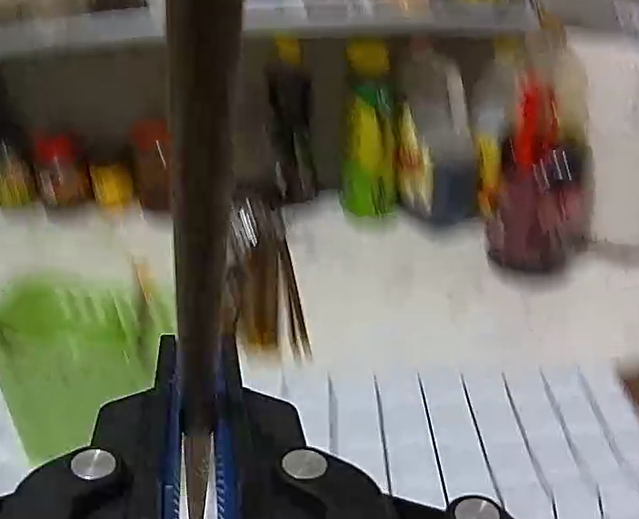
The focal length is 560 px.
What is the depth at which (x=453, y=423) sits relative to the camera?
1.439 feet

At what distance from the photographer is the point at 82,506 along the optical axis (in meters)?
0.067

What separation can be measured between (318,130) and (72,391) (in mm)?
561

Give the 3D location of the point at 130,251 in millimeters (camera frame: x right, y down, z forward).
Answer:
(-242, -9, 694)

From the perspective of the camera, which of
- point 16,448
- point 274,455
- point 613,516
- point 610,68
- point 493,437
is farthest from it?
point 610,68

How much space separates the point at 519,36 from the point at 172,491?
75.4 cm

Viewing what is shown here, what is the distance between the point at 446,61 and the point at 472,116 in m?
0.080

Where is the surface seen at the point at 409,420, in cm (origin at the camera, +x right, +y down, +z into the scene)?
(7.7, 13.0, 44.2)

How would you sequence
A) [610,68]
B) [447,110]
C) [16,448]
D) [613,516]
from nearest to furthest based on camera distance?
[613,516] < [16,448] < [610,68] < [447,110]

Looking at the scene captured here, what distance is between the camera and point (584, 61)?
58.7 cm

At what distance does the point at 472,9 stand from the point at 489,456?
501 millimetres

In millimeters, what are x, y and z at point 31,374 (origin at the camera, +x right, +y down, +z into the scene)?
(-179, 77, 316)

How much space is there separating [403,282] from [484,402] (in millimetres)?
211

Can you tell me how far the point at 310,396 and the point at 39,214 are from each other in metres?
0.565

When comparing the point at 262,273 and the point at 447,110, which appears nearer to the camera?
the point at 262,273

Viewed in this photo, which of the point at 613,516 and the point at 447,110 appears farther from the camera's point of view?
the point at 447,110

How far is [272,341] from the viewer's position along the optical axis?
536 mm

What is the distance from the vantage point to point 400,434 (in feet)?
1.408

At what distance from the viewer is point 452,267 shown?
673 millimetres

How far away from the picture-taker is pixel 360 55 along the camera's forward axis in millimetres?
700

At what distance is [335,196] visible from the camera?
2.776 feet

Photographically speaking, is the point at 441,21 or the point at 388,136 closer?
the point at 441,21

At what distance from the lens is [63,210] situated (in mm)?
785
